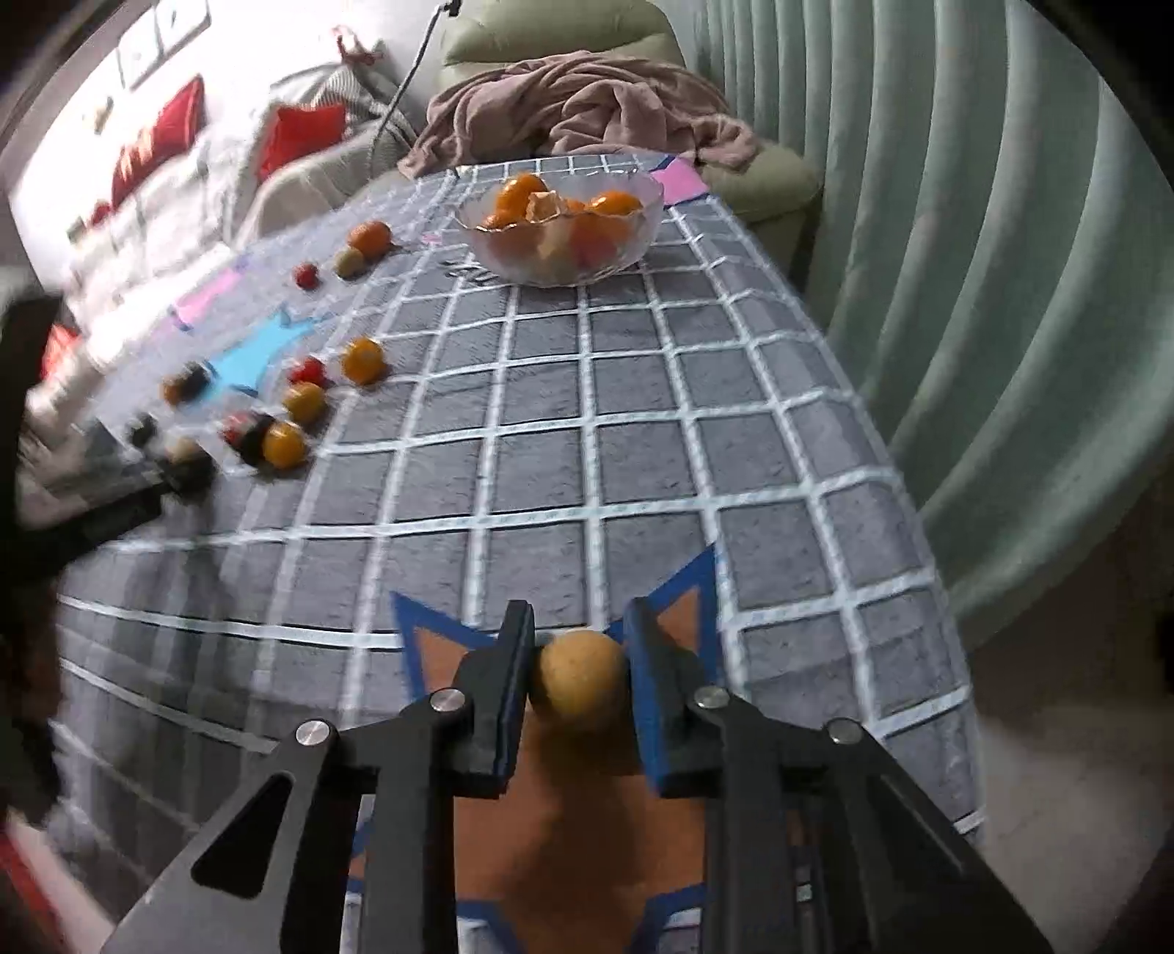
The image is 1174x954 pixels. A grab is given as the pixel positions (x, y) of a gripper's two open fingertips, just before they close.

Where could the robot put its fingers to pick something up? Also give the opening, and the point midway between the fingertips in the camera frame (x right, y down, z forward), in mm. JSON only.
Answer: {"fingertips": [[339, 391], [395, 349]], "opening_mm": 38, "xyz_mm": [-109, -69, 210]}

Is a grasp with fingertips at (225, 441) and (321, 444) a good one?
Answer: Yes

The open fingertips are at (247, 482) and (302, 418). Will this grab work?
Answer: No

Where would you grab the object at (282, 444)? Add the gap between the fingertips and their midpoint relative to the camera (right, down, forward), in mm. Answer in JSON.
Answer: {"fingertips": [[219, 445], [326, 443]], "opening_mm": 90, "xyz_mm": [-158, -29, 189]}

